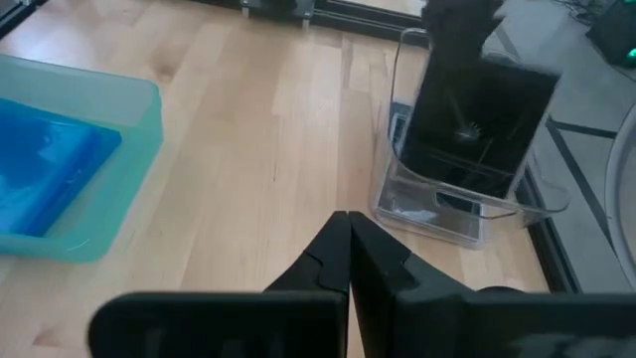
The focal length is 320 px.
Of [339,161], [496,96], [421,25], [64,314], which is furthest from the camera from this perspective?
[421,25]

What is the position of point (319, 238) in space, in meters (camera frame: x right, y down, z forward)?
(0.001, 0.016, 0.083)

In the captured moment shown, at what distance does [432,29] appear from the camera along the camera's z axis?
0.29 metres

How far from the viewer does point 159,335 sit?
3.5cm

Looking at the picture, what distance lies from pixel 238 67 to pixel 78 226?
295 millimetres

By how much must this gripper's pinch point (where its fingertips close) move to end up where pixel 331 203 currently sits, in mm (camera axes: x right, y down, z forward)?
(6, 11, 258)

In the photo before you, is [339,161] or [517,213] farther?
[339,161]

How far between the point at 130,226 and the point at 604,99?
2.99 m

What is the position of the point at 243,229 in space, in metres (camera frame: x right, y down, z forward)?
(-0.075, 0.053, 0.331)

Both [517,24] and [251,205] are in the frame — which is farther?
[517,24]

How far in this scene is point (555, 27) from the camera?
2.80 meters

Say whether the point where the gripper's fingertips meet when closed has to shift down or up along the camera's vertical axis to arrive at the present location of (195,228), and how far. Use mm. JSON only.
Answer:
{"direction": "down", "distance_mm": 32}

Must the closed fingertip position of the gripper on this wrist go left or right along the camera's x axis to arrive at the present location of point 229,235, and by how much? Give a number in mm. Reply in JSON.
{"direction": "left", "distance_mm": 99}

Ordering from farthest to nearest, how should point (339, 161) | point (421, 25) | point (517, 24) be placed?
1. point (517, 24)
2. point (421, 25)
3. point (339, 161)

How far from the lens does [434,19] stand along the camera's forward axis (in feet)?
0.94

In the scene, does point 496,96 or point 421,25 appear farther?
point 421,25

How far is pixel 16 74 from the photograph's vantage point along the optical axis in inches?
13.22

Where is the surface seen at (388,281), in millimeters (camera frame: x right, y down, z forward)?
(14, 21, 63)

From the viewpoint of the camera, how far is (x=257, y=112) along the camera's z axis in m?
0.43

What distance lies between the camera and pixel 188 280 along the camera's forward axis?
0.958 feet

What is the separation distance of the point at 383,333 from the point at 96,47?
54.8 cm

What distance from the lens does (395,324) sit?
6.0cm

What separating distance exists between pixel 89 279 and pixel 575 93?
2.89 metres

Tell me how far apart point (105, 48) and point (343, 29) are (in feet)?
1.25

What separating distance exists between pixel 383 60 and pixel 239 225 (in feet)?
1.26

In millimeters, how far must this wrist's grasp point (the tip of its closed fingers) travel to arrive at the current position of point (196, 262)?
239

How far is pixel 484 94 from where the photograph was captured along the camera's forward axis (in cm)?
31.2
